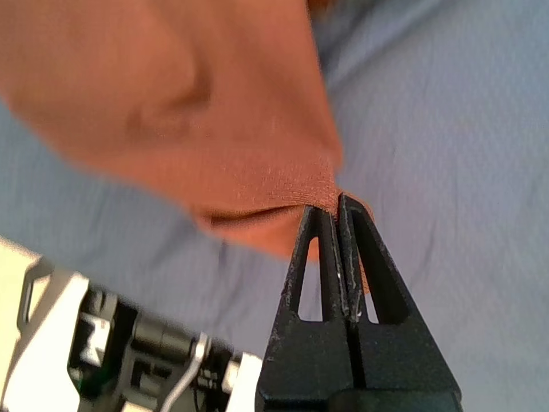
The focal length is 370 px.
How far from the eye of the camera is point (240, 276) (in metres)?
0.308

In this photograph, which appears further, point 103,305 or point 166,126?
point 103,305

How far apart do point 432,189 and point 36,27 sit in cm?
27.7

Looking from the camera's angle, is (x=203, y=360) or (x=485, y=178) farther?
(x=203, y=360)

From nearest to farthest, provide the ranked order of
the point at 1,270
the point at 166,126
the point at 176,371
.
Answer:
the point at 166,126 < the point at 176,371 < the point at 1,270

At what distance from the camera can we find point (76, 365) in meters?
0.821

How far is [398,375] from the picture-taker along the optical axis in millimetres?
67

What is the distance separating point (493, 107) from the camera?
0.823ft

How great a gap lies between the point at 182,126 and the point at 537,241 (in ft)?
0.878

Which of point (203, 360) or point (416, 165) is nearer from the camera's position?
point (416, 165)

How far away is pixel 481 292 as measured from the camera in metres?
0.278

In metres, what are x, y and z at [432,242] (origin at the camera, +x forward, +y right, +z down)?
(0.276, 0.123, 0.029)

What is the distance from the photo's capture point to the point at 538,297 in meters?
0.273

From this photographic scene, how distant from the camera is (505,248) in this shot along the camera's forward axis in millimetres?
268

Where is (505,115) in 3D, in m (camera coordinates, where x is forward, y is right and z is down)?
(0.251, 0.166, -0.065)

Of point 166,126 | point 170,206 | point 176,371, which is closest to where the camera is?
point 166,126

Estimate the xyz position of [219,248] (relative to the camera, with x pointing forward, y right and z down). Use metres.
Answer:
(0.303, -0.044, 0.035)

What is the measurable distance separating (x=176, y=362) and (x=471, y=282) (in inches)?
26.49

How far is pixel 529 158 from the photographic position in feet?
0.832

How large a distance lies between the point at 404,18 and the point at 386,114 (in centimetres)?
6.5

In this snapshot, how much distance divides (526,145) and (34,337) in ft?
3.043

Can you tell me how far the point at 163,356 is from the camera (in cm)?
78.8

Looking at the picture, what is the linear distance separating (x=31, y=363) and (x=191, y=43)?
86.9 cm
